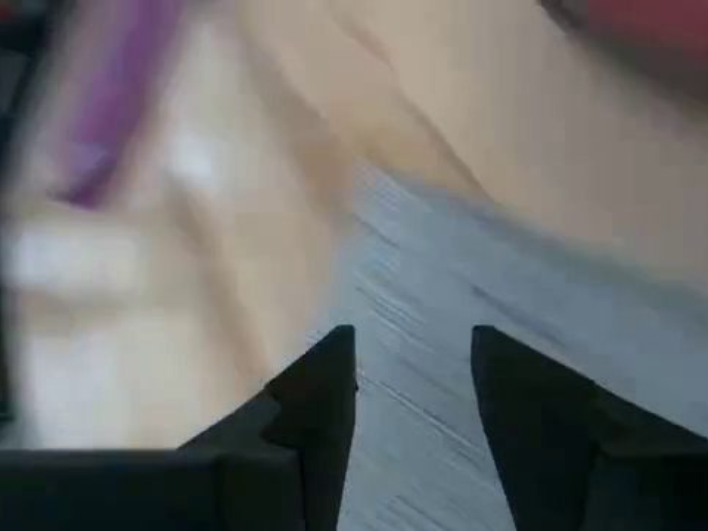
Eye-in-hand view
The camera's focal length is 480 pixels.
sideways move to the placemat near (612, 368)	5.9 cm to the right
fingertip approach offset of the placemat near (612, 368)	2.3 cm
